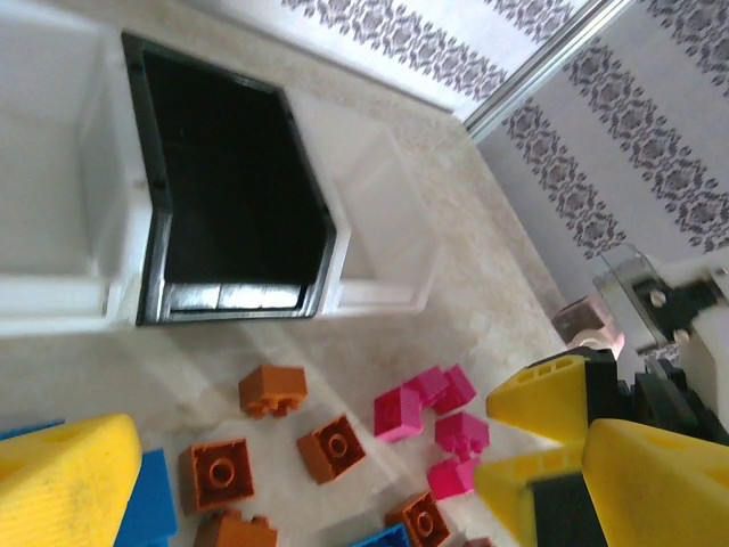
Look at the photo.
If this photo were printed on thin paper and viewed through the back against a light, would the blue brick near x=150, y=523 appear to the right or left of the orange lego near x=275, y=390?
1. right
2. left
1
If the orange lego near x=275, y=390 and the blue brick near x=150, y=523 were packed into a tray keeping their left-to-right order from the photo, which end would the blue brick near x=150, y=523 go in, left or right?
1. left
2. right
1
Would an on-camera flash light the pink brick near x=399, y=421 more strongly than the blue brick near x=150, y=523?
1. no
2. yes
1
